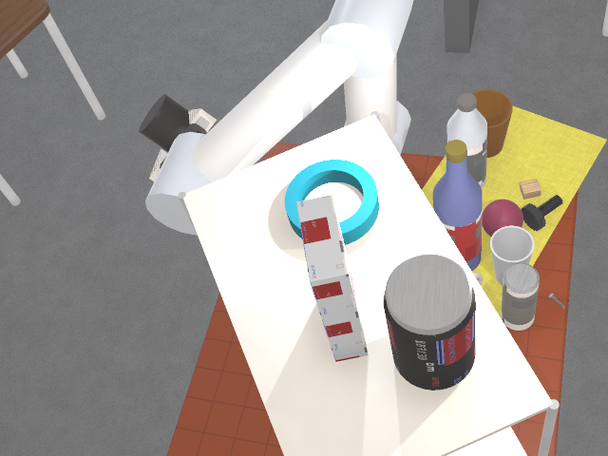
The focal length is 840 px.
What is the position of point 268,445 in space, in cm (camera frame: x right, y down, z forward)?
(-5.6, 34.3, 133.1)

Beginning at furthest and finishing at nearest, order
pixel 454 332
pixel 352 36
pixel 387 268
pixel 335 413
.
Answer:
pixel 352 36, pixel 387 268, pixel 335 413, pixel 454 332

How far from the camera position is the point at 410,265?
2.531ft

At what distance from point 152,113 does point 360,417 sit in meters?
0.851

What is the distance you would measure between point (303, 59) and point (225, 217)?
0.273 metres

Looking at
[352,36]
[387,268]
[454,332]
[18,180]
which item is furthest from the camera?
[18,180]

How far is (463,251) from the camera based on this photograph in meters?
1.375

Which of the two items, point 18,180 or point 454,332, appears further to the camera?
point 18,180

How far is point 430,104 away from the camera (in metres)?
2.470

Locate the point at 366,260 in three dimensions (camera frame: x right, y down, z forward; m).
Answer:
(0.070, 0.037, 0.943)

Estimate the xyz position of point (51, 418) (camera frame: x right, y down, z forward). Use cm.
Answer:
(-63.4, 47.9, 211.7)

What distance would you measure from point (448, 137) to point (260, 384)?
69.6cm

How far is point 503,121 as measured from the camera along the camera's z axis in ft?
5.065

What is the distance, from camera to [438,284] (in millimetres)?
756

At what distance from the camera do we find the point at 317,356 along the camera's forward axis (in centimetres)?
88.9

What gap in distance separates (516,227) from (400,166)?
42.3cm

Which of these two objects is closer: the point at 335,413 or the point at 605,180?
the point at 335,413

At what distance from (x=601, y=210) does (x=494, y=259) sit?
3.128ft

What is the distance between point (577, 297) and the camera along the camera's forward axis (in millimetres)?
2060

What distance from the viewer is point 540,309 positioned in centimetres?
138.1

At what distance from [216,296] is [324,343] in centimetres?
136.2

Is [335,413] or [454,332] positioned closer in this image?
[454,332]

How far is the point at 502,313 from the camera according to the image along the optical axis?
1357 mm
